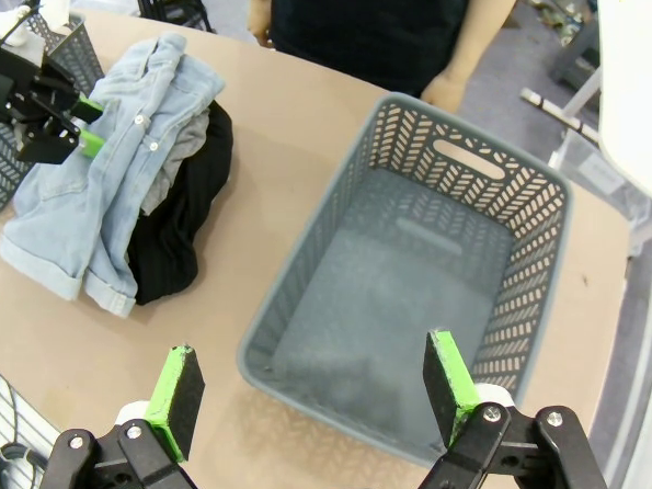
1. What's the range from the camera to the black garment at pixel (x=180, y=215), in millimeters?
Depth: 392 millimeters.
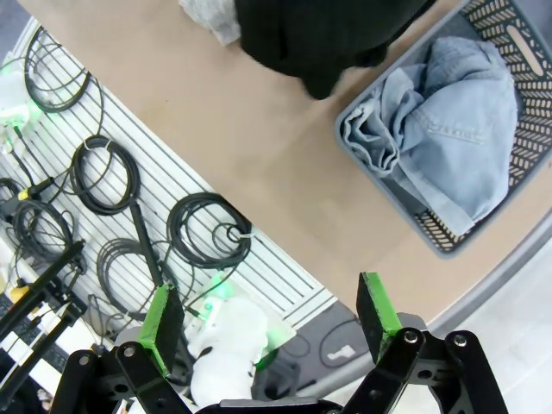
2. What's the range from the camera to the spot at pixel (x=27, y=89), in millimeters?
Depth: 535 millimeters.
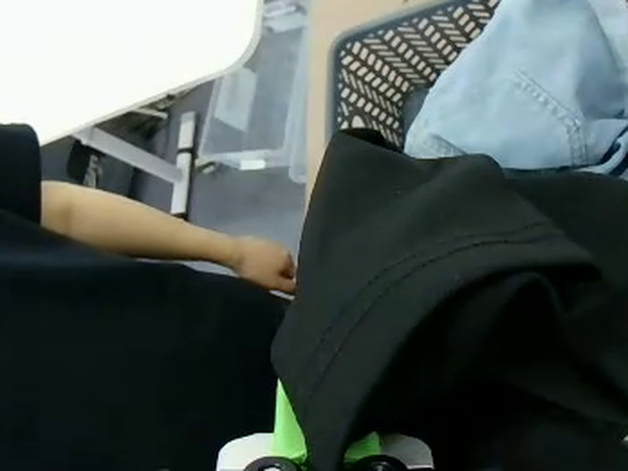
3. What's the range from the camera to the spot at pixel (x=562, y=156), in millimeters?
Depth: 454 millimeters.
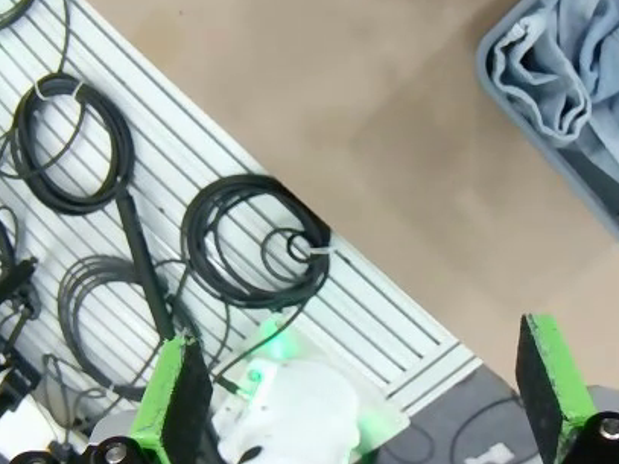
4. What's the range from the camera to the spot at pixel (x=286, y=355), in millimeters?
Depth: 708 millimeters.
